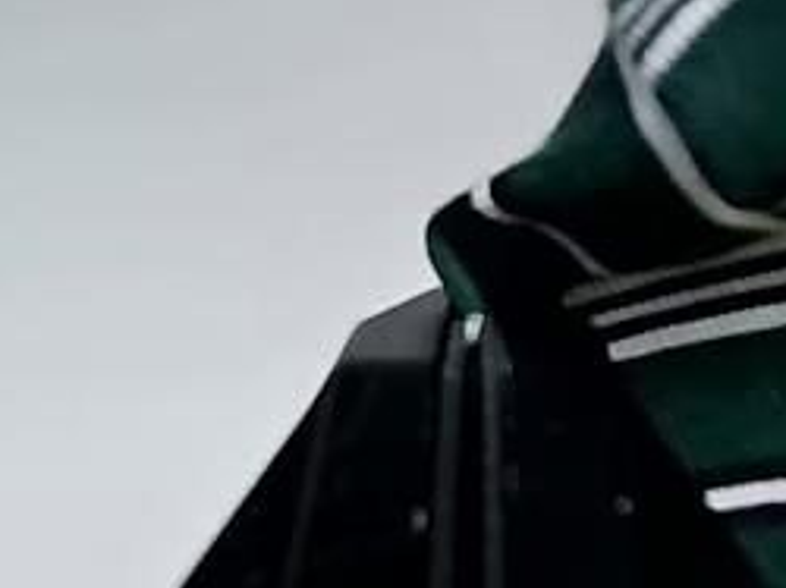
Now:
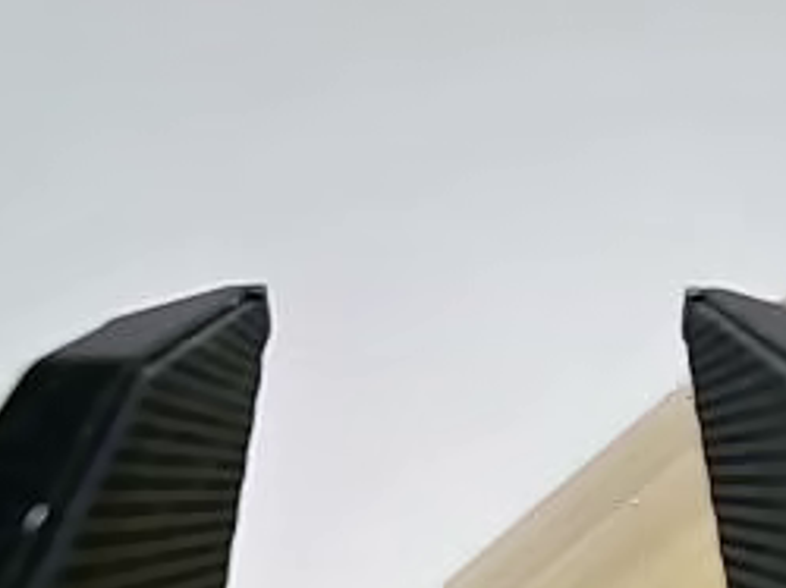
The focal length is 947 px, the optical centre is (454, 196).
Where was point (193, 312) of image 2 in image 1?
on the gripper
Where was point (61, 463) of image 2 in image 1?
on the gripper
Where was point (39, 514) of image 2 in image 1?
on the gripper
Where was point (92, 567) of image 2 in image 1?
on the gripper
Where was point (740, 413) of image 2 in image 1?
on the gripper
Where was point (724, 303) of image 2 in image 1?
on the gripper
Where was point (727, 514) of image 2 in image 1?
on the gripper
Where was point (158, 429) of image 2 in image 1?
on the gripper
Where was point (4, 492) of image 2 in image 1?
on the gripper
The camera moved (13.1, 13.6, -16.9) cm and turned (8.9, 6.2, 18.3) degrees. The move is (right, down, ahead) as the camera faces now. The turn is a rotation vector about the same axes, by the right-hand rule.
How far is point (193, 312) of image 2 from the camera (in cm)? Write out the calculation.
In image 1: it moves with the camera, so can't triangulate
Depth: about 8.8 cm
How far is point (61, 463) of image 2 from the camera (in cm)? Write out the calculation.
In image 1: it moves with the camera, so can't triangulate
Depth: about 6.4 cm
